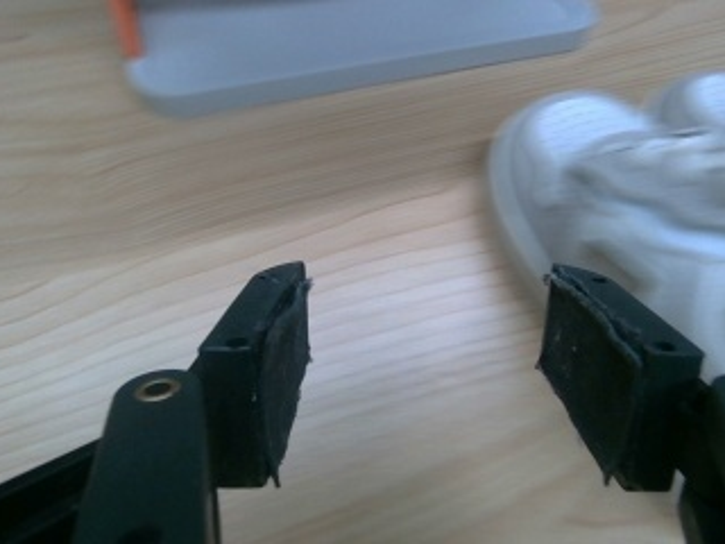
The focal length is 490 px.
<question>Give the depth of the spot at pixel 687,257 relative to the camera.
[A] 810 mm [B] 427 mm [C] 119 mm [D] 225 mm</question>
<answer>[C]</answer>
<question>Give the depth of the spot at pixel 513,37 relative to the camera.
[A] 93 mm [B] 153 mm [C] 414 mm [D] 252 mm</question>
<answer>[D]</answer>
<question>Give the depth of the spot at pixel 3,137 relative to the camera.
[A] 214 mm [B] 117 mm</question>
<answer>[A]</answer>
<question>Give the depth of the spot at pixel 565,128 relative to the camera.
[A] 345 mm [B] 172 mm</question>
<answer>[B]</answer>
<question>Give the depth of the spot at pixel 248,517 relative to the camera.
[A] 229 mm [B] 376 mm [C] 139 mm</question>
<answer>[C]</answer>
